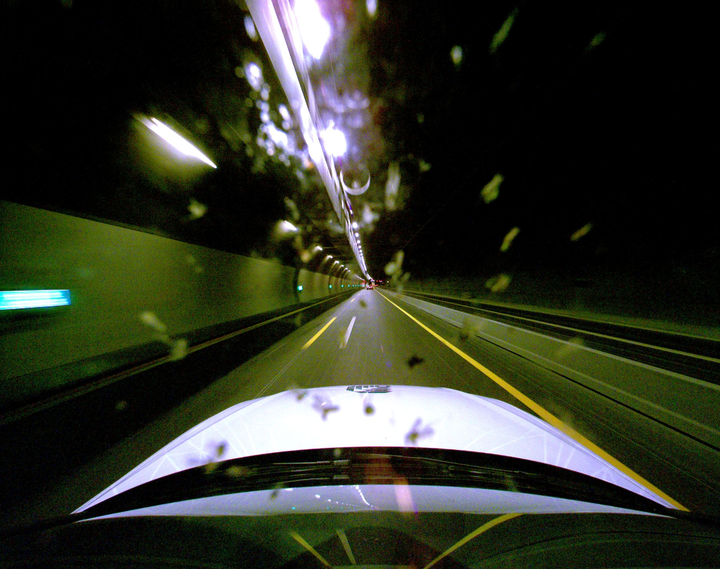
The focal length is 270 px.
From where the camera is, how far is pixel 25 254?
492cm

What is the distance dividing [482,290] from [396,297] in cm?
876

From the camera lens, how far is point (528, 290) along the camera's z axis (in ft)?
57.8

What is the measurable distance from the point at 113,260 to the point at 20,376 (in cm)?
297

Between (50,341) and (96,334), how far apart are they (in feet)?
2.93

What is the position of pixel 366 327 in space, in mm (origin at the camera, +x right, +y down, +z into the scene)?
(51, 1543, 9471)

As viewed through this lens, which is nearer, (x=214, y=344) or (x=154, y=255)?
(x=214, y=344)

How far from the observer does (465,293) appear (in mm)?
26765

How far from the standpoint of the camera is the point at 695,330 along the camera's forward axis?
294 inches

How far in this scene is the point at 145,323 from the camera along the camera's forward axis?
741cm

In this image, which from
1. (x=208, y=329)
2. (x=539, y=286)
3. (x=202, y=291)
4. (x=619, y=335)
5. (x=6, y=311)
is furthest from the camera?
(x=539, y=286)

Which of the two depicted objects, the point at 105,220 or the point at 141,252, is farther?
the point at 141,252

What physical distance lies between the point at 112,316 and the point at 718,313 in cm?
1670

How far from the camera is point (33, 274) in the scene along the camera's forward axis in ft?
16.6

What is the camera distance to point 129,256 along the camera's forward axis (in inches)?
278

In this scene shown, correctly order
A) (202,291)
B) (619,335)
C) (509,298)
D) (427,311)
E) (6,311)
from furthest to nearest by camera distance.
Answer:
1. (509,298)
2. (427,311)
3. (202,291)
4. (619,335)
5. (6,311)

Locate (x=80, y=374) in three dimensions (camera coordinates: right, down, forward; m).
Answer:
(-4.77, 1.52, 4.52)

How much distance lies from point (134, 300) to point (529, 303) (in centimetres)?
1944

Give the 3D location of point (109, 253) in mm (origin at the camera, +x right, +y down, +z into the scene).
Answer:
(-6148, -689, 6468)

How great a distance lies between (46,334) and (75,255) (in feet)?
5.48

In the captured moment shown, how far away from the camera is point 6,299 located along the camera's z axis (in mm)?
4655

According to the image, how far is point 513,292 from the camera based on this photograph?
19514 mm

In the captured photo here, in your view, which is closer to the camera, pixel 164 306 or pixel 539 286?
pixel 164 306
